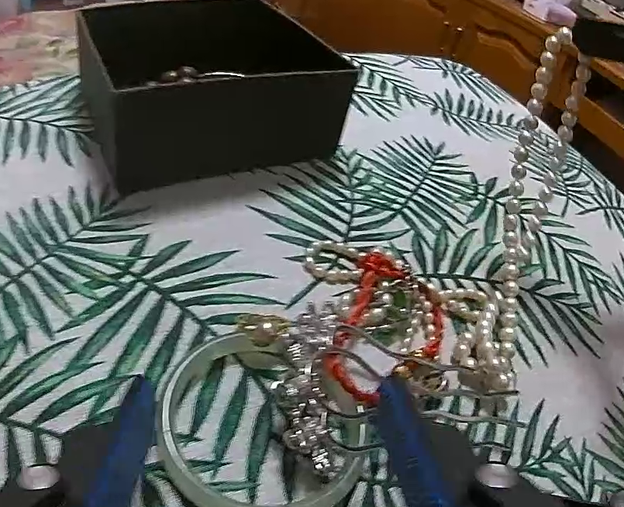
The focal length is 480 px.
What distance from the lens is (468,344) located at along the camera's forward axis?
18.7cm

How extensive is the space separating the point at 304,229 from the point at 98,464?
16.4cm

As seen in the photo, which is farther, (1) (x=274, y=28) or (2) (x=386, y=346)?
(1) (x=274, y=28)

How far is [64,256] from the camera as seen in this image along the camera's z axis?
0.604 ft

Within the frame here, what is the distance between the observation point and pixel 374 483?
14.8 centimetres

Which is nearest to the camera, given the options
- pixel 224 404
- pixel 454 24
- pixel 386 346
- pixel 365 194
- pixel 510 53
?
pixel 224 404

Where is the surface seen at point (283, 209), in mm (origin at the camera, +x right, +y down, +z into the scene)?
(-14, -21, 234)

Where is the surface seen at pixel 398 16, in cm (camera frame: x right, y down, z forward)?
(32.0, -83.3, 152.2)

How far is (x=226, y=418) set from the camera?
0.503 feet

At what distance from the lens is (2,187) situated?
20.3 cm

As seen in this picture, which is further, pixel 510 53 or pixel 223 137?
pixel 510 53

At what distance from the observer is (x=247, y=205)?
0.758ft

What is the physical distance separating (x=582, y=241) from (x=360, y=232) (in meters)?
0.163

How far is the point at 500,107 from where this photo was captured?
400 millimetres

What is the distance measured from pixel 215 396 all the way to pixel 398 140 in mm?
215

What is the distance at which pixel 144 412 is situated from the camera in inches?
4.14

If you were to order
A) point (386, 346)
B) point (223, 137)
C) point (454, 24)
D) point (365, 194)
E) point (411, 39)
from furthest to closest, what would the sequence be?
point (411, 39)
point (454, 24)
point (365, 194)
point (223, 137)
point (386, 346)

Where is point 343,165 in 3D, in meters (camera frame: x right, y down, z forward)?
(0.018, -0.051, 0.272)

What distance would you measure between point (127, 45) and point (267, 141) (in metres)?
0.128

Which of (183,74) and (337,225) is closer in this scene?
(337,225)

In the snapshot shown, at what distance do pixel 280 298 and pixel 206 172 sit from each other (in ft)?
0.264

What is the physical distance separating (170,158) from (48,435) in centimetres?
13.6

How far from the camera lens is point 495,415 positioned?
0.580ft
